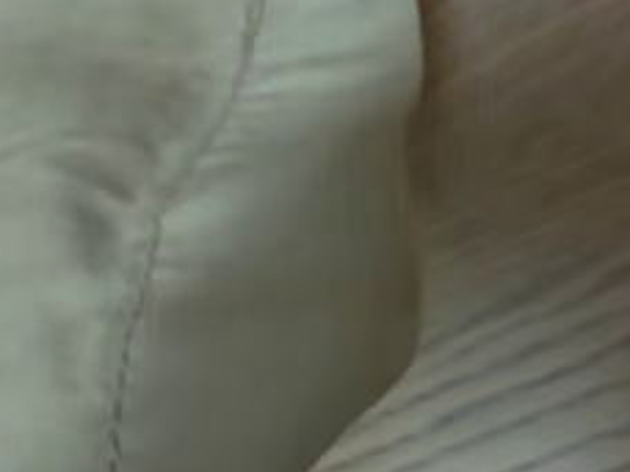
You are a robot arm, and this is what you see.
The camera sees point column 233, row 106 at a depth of 8.2 inches.
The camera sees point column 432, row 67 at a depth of 9.2 inches.
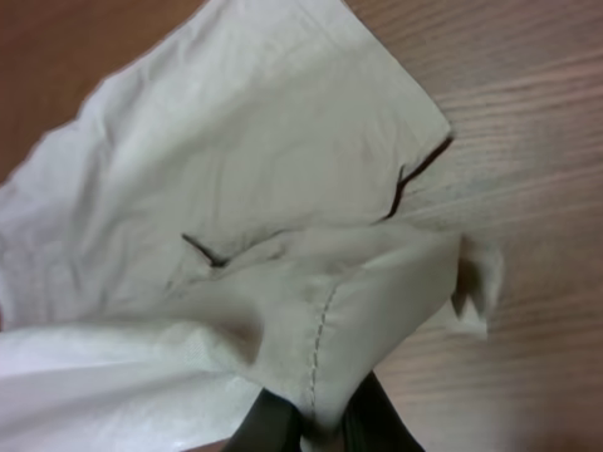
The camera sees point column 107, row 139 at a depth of 16.8 inches.
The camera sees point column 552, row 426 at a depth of 11.3 inches.
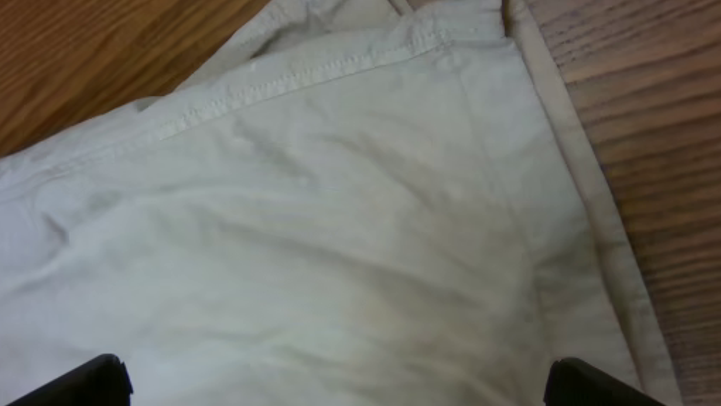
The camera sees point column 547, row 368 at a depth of 8.5 inches.
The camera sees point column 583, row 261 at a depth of 8.1 inches.
